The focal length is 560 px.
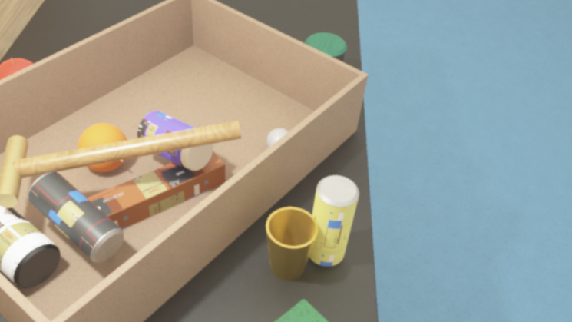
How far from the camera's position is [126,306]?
2.122 feet

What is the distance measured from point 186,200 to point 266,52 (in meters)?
0.329

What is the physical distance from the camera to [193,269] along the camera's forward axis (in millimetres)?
740

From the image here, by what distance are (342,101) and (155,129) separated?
0.287 metres

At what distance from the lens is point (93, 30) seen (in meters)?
1.158

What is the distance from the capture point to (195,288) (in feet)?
2.423

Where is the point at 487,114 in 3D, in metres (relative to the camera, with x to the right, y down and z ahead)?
(0.885, -0.202, 2.490)

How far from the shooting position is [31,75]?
859 millimetres

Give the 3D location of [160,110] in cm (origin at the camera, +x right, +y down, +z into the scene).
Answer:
(-22.1, -9.0, 98.8)

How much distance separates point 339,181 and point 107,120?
1.508ft

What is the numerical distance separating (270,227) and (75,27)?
2.307 feet

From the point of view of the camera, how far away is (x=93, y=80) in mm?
966

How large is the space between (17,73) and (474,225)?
1.645 metres

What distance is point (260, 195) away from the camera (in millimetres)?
799

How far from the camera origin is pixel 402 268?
6.124 ft

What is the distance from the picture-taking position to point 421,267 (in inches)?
73.79

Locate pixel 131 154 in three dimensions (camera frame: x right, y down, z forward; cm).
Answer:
(-20.6, -0.8, 74.4)

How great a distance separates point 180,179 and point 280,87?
313 millimetres
